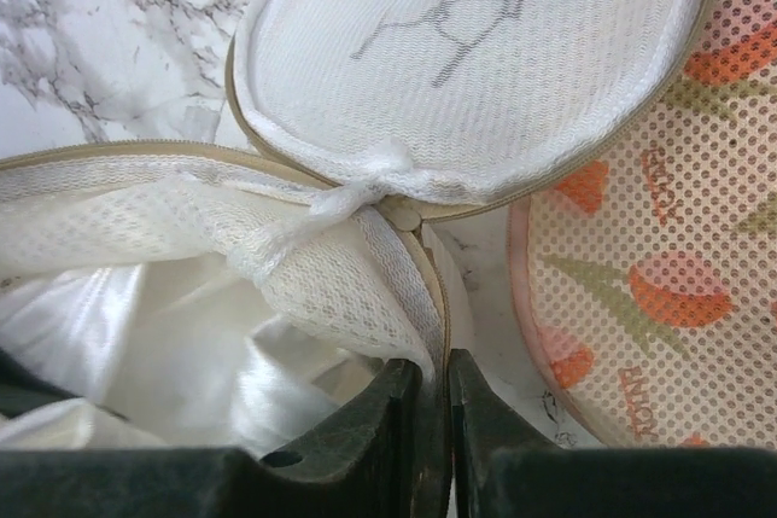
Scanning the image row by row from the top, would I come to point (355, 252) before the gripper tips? yes
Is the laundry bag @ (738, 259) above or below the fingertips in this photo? above
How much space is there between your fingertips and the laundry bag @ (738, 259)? 8.7 cm
